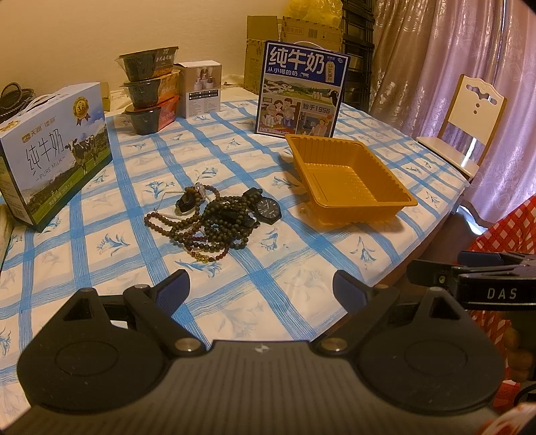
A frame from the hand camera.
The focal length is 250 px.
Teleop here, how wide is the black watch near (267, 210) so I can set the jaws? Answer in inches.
I'd estimate 1.6 inches.
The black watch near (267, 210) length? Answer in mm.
My estimate is 76 millimeters.
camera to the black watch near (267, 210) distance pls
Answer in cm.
Depth: 42.8 centimeters.
